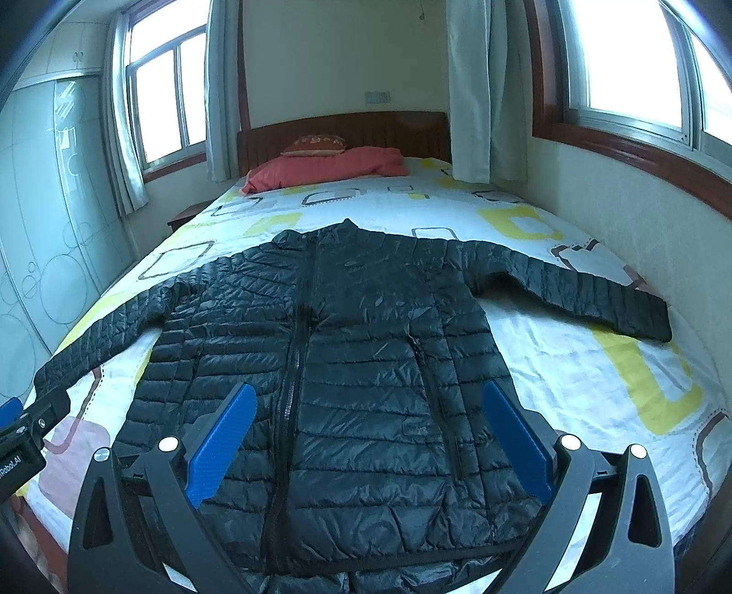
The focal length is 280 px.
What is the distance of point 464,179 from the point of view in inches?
35.25

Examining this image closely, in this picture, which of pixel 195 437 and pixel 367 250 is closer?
pixel 195 437

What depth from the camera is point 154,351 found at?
0.352 meters

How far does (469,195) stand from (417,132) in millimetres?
1014

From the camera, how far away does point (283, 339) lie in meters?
0.374

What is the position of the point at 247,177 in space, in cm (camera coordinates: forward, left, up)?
(147.9, 74.9, 77.1)

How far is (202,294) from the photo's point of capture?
48.6cm

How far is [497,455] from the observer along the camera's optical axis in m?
0.219

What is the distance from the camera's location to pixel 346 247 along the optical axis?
58.5 cm

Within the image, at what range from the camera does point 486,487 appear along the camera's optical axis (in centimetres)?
19.6

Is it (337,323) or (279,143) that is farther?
(279,143)

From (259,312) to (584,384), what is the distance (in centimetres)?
47.3

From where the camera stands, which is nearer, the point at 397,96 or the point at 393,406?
the point at 393,406

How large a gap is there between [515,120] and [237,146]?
69.34 inches

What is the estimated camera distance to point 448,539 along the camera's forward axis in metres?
0.160

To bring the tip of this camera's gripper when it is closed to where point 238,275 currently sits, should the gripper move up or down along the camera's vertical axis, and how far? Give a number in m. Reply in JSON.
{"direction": "up", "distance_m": 0.095}

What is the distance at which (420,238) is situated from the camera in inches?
23.68

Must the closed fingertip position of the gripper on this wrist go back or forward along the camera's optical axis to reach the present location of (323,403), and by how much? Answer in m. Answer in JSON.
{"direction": "forward", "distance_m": 0.142}

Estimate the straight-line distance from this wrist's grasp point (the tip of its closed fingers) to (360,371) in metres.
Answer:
0.187

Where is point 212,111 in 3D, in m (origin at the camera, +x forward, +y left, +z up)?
(1.343, 1.072, 1.307)

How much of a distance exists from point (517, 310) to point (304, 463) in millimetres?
356

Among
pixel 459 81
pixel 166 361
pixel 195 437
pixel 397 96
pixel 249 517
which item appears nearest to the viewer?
pixel 195 437

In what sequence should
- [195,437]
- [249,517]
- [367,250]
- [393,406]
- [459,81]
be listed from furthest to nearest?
[459,81]
[367,250]
[393,406]
[249,517]
[195,437]

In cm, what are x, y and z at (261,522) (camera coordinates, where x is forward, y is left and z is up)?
(16.8, 9.0, -18.2)

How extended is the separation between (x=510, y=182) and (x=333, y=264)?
90.9cm

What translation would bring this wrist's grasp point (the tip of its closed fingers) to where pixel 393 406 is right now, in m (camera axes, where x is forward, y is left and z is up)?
(0.144, -0.022, -0.067)

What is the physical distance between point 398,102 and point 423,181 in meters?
0.923
